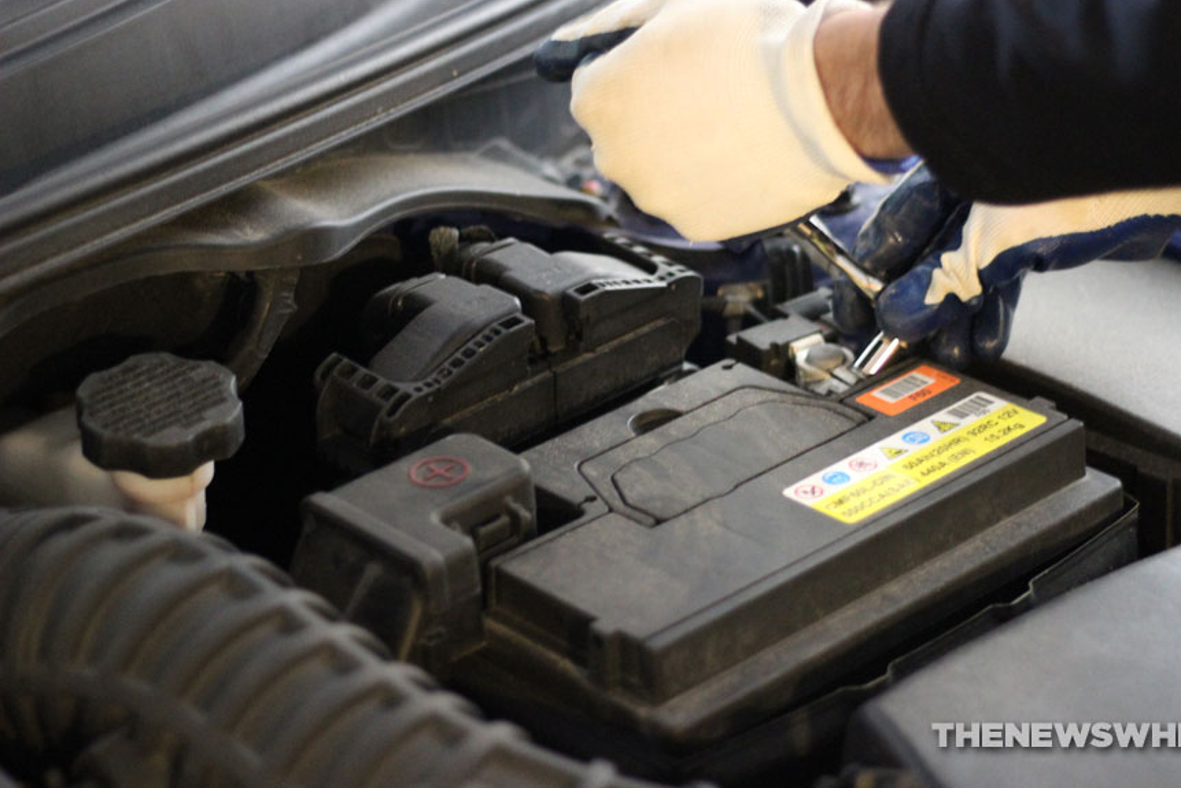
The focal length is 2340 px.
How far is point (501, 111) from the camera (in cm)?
108.2
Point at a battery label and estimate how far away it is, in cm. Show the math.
Location: (914, 457)
Opposite edges: (804, 504), (1032, 411)
Size in the image = sqrt((1032 - 804)^2 + (504 - 411)^2) = 246 px
True size: about 9.3 cm
Depth = focal length * true size / size in the image = 2340 * 9.3 / 246 = 88.5 cm
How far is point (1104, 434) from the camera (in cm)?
98.6
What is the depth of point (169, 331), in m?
0.94
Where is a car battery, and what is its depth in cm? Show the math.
Location: (766, 553)
Opposite edges: (453, 680), (1078, 438)
Size in the image = sqrt((1078 - 453)^2 + (680 - 438)^2) = 670 px
True size: about 24.3 cm
Depth = focal length * true size / size in the image = 2340 * 24.3 / 670 = 84.9 cm
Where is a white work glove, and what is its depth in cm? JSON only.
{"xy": [995, 254], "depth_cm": 97.8}
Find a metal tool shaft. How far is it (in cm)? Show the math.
Location: (857, 279)
Opposite edges: (812, 216), (888, 363)
Size in the image = sqrt((888 - 812)^2 + (363 - 216)^2) = 165 px
True size: about 6.9 cm
Depth = focal length * true size / size in the image = 2340 * 6.9 / 165 = 97.9 cm
